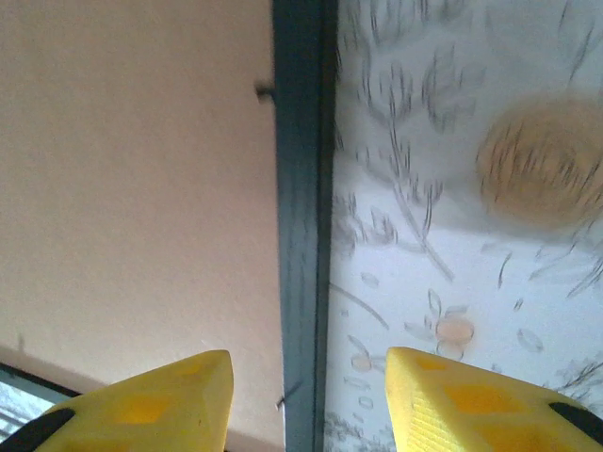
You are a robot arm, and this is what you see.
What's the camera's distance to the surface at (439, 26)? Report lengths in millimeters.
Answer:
99 millimeters or so.
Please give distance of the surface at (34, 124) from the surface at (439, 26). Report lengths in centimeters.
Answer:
Just about 17.6 centimeters.
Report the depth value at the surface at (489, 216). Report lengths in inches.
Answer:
4.5 inches, roughly.
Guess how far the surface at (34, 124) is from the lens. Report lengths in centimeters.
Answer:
Around 16.8 centimeters.
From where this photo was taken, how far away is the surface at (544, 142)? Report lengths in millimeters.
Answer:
It's about 101 millimeters away.
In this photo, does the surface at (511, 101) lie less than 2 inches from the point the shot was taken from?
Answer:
no
